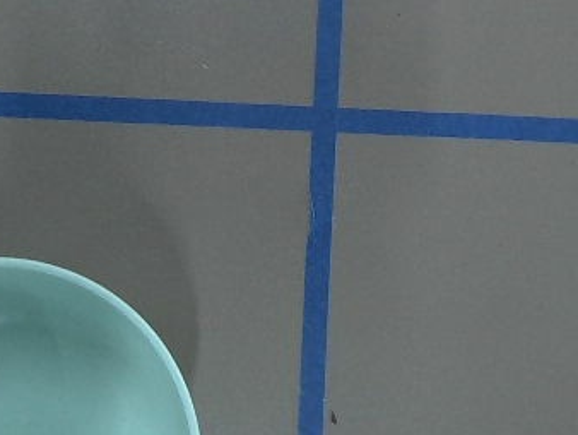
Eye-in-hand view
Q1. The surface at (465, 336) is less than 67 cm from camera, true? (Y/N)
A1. Y

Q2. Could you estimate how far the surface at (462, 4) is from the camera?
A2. About 32.8 cm

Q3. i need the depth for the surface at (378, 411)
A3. About 32.8 cm

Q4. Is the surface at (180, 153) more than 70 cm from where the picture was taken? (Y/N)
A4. N

